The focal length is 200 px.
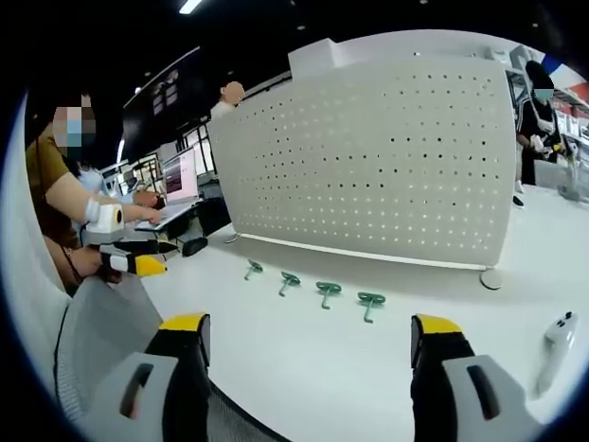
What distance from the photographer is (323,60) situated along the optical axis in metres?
2.157

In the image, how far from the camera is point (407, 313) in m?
0.236

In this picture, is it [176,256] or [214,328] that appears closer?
[214,328]

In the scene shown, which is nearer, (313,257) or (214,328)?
(214,328)

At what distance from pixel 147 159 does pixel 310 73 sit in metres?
4.022

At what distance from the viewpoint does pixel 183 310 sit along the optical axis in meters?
0.338

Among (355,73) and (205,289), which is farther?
(205,289)

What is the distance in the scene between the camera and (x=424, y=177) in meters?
0.265

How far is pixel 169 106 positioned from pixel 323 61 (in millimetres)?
2545

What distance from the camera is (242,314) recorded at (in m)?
0.313

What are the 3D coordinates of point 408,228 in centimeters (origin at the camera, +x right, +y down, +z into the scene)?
(20.3, 1.3, 31.6)

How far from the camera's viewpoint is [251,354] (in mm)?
233

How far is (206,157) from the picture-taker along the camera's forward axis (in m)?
4.787

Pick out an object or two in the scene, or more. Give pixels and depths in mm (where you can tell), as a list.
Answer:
- white perforated mounting plate (371, 163): 311 mm
- white controller (556, 335)
- person (58, 190)

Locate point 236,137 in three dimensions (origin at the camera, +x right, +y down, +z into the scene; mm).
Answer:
(-152, -214, 470)

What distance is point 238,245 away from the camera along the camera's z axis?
577 millimetres

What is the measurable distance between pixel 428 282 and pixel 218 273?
0.456 m

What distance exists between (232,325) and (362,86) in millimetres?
450
